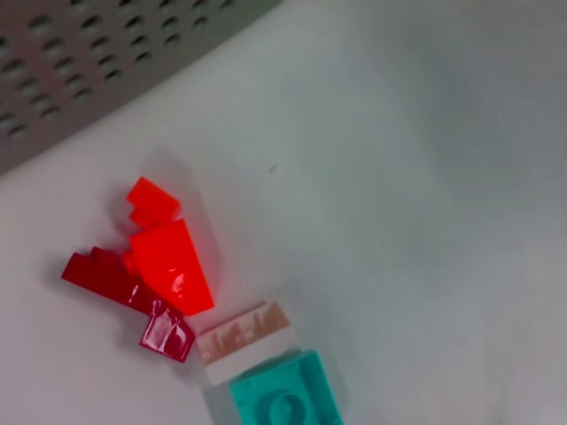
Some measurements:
measured depth of point (553, 117):
219 mm
range to point (353, 392):
195 mm
straight-line distance point (139, 344) to point (292, 274):
59 mm
point (150, 412) depth estimate:
184 mm
point (344, 208) z distance from camera:
202 mm
point (292, 274) depth:
197 mm
